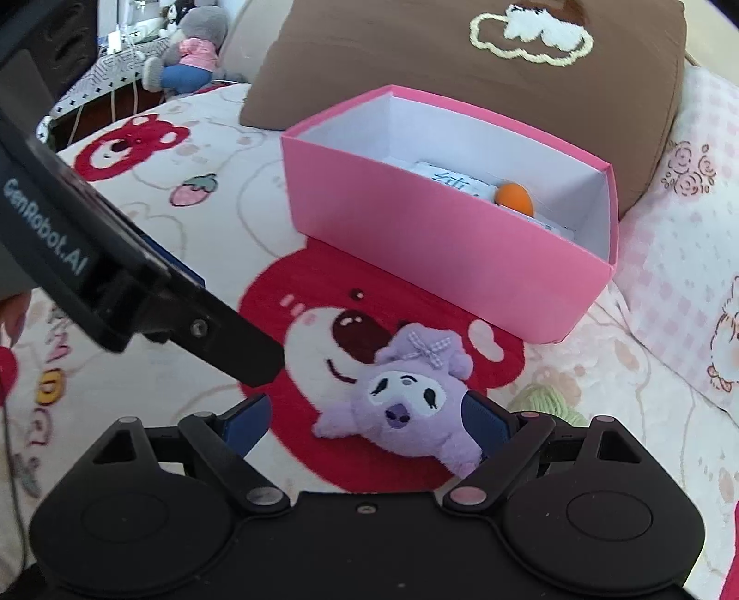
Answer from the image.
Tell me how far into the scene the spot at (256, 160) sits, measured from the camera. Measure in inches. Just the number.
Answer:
17.0
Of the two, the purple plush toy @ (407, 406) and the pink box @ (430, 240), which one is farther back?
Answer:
pink box
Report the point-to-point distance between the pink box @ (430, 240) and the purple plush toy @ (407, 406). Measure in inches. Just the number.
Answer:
5.2
